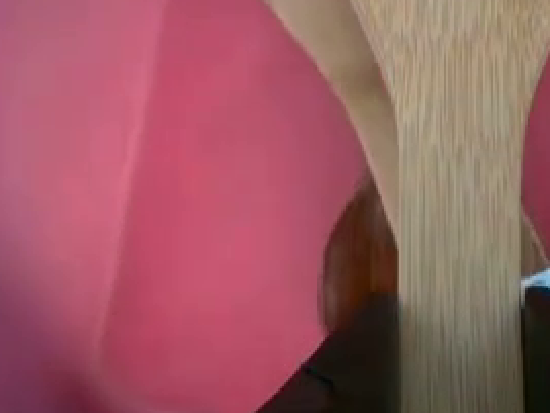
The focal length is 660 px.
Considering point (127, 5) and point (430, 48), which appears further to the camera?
point (127, 5)

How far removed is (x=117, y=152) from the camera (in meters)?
0.216

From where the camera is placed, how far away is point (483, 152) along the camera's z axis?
0.107 meters

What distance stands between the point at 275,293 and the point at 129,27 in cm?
9.1

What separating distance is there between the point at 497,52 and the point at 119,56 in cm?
13.2

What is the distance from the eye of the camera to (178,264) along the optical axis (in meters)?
0.224

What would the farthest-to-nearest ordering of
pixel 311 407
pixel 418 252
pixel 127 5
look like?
pixel 127 5 > pixel 418 252 > pixel 311 407

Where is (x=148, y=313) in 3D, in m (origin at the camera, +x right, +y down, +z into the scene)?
(-0.039, 0.035, 0.227)

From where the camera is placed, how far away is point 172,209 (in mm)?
222

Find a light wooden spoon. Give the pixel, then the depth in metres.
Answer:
(456, 39), 0.111 metres

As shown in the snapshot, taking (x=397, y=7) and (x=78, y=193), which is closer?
(x=397, y=7)

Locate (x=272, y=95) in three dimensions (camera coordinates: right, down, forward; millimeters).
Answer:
(0, -34, 209)

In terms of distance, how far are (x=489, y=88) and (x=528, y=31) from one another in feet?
0.043

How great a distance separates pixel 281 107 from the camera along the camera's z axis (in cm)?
20.9

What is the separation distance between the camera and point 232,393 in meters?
0.223

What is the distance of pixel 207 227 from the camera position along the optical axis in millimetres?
220

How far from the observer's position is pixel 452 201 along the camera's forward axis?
10.6 cm

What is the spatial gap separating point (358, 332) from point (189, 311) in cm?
14.5
